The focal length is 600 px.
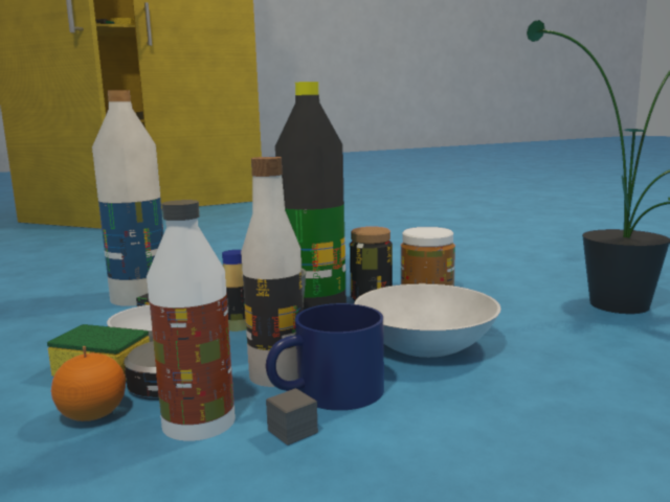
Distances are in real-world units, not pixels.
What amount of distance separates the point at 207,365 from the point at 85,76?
1.149 metres

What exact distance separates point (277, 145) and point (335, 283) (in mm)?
192

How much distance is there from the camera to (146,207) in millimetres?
868

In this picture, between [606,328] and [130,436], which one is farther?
[606,328]

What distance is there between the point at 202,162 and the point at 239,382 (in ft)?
4.207

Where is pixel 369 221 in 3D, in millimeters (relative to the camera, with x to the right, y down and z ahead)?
(87, -76, 1520)

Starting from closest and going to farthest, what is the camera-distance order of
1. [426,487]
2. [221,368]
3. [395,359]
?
1. [426,487]
2. [221,368]
3. [395,359]

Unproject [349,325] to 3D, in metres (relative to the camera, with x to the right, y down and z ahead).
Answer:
(0.015, 0.079, 0.628)

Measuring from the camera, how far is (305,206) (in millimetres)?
747

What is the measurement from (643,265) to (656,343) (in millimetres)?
118

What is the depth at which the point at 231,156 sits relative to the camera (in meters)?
1.840

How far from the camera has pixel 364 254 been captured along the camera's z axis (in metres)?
0.841

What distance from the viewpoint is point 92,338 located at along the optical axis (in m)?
0.647

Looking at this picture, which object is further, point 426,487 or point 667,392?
point 667,392

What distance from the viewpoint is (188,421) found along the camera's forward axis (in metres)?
0.511

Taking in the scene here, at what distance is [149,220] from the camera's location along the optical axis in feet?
2.868

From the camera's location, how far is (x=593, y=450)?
485mm
